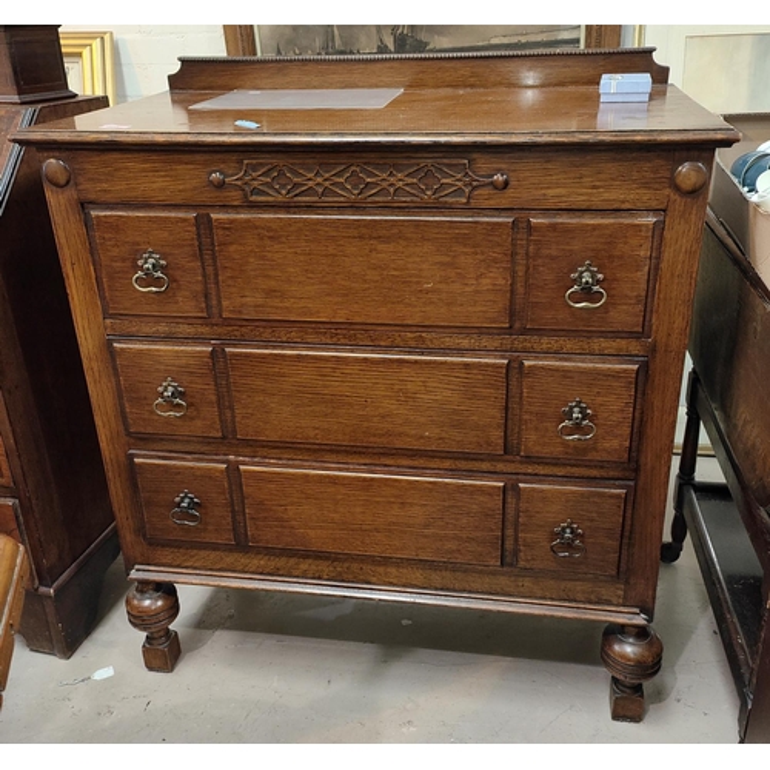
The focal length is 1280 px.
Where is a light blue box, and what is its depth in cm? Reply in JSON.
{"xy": [626, 87], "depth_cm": 180.1}
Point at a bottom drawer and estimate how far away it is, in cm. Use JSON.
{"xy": [387, 516], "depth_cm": 187.7}
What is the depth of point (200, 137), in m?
1.670
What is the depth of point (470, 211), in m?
1.668
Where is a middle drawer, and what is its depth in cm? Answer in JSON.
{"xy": [385, 398], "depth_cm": 179.1}
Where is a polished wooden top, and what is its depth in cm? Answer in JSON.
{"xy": [415, 113], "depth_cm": 178.2}
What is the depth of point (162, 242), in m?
1.758
